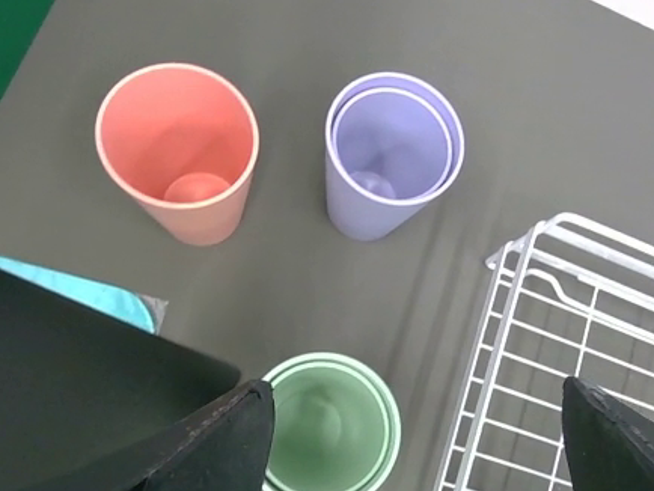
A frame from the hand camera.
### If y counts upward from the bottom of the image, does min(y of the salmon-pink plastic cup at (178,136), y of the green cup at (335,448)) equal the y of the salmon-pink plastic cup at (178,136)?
no

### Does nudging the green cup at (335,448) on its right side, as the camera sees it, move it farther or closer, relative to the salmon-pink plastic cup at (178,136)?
closer

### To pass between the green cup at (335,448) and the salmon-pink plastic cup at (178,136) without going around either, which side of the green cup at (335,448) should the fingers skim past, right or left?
left

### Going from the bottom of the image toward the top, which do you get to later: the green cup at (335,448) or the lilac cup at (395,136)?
the lilac cup

